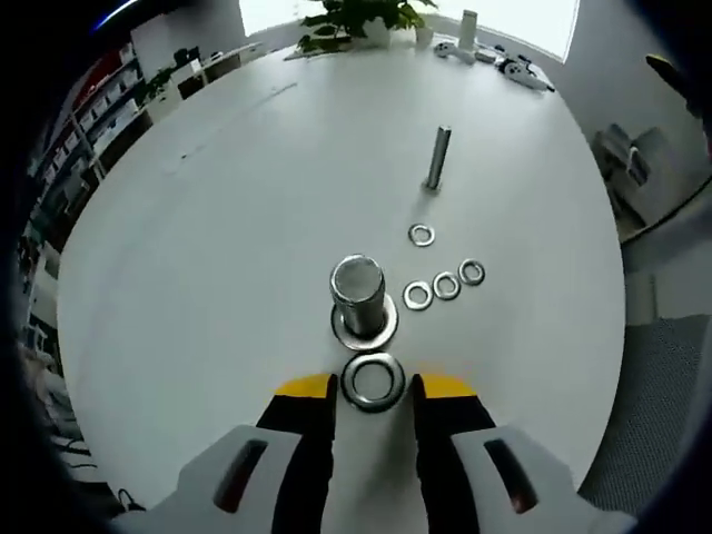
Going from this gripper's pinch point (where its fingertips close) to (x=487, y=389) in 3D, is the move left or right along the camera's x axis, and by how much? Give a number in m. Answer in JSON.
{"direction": "right", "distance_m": 0.073}

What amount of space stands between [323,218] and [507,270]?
142 mm

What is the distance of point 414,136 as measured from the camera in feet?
0.724

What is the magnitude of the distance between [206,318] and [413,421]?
15.4 cm

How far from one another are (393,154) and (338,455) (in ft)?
0.799

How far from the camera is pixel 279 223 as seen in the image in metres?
0.172

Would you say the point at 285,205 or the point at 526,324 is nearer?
the point at 526,324

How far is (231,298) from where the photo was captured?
0.145 meters

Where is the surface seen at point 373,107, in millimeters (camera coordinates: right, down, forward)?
(2, -217, 255)

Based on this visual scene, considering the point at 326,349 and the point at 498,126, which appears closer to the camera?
the point at 326,349

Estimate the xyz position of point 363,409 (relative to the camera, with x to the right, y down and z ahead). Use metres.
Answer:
(-0.005, 0.077, 0.115)

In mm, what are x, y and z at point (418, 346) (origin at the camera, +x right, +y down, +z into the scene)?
(28, 43, 131)

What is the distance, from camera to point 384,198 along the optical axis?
0.179m

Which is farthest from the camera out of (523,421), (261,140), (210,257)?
(261,140)

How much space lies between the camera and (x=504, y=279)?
0.147m

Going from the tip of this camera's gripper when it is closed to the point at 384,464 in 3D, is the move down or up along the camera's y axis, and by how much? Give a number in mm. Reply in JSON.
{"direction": "down", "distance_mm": 58}

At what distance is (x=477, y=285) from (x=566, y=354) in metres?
0.093

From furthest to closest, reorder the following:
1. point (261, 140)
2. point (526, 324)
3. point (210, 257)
point (261, 140)
point (210, 257)
point (526, 324)

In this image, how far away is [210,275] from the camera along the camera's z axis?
0.503 feet

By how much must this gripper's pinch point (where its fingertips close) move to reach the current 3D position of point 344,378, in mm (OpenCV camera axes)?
(-13, 10, -2)

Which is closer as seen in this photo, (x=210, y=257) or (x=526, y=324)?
(x=526, y=324)

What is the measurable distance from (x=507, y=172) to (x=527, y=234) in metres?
0.079

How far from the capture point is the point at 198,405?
0.110 meters

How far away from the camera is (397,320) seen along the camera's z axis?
0.133m

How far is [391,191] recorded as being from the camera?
182 millimetres

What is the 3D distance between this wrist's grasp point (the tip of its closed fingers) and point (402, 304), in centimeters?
4.1

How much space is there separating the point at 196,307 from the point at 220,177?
0.488ft
